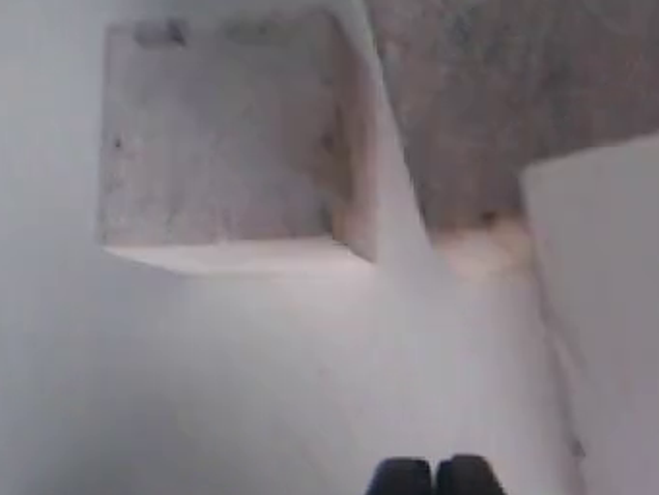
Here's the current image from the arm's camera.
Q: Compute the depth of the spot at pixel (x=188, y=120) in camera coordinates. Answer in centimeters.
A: 16 centimeters.
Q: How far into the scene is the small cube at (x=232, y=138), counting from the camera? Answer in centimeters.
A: 16 centimeters.
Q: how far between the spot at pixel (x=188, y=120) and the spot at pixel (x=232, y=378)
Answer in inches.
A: 2 inches.
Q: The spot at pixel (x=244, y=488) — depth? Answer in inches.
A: 7 inches.
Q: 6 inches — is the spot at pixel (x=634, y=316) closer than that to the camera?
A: Yes.
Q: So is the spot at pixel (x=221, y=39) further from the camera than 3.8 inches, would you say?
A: Yes.
